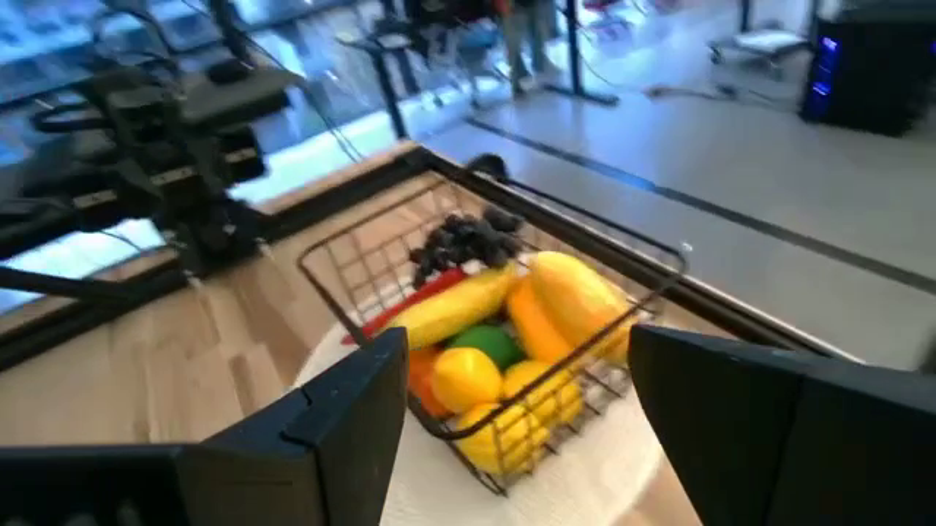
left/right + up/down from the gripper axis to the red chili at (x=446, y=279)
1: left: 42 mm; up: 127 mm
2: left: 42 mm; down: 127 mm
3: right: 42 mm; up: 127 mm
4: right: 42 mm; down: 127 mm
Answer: 2: left: 42 mm; down: 127 mm
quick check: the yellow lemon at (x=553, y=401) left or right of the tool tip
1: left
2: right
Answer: 2: right
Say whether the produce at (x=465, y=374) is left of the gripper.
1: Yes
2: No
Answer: 1: Yes
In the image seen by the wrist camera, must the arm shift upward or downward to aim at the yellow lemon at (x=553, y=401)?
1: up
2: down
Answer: 2: down
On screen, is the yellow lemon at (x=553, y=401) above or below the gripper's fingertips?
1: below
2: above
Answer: 1: below
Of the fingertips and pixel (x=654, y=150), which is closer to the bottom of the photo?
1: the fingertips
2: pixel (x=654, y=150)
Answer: 1: the fingertips
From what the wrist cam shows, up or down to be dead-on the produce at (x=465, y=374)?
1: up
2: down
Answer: 2: down
